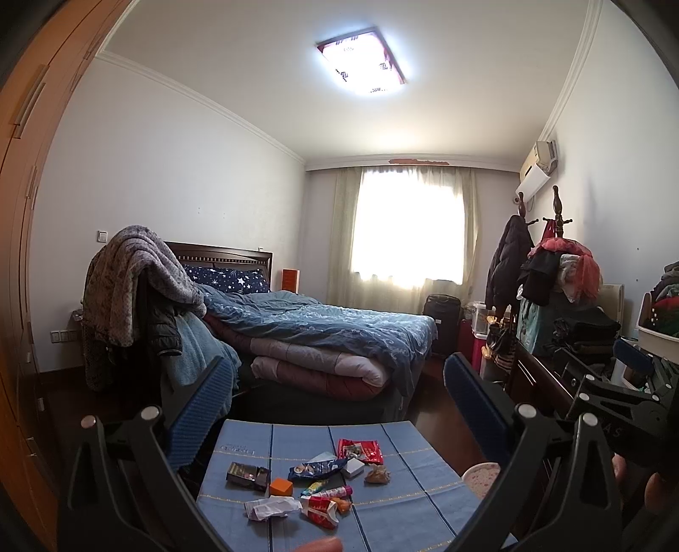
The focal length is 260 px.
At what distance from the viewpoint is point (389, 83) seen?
5.375ft

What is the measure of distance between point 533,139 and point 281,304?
320.3cm

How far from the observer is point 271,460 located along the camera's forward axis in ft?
1.672

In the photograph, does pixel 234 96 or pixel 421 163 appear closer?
pixel 234 96

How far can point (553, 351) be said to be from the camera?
0.797 meters

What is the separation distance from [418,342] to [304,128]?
8.986 ft

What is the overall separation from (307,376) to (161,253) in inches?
26.49

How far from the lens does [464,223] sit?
3040mm

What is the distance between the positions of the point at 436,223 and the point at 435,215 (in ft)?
0.380

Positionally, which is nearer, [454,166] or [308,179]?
[454,166]

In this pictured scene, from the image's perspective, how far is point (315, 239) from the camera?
3.887m

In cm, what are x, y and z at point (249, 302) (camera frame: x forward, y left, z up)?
(212.5, 77.4, -17.3)

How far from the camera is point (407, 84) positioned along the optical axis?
5.557ft

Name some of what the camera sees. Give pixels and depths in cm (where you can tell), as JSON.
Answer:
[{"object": "orange box", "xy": [281, 487], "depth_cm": 38.6}, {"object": "red wrapper", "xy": [358, 451], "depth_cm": 56.3}, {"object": "dark box", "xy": [248, 474], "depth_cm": 41.5}, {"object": "blue cloth", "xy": [407, 501], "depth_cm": 38.9}, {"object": "crushed red-and-white cup", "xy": [320, 508]}, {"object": "blue wrapper", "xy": [312, 467], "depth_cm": 48.4}]

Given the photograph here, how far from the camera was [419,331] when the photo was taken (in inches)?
65.29

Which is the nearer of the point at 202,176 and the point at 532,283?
the point at 532,283

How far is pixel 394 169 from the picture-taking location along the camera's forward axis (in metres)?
3.411

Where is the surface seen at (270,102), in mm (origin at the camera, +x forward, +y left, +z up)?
(2156, 716, 1862)
